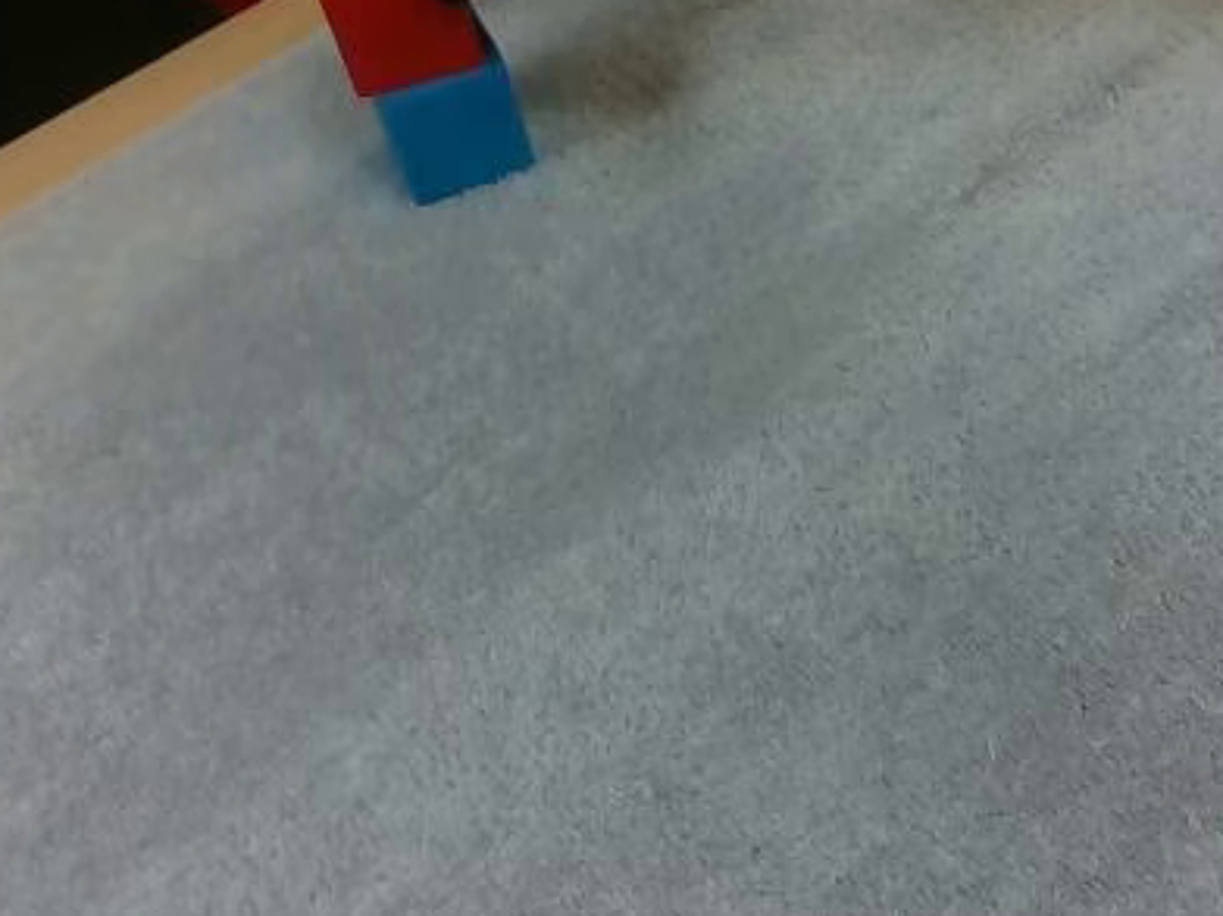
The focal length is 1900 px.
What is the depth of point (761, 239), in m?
0.559
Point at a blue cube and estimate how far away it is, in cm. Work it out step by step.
Pixel: (458, 139)
Endpoints: (396, 154), (516, 109)
Apparent size = √((516 − 396)² + (154 − 109)²) = 128 px
True size ≈ 3.8 cm
Depth = focal length × true size ÷ apparent size = 1900 × 3.8 ÷ 128 = 56.4 cm
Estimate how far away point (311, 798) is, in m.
0.450
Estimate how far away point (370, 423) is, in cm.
52.6
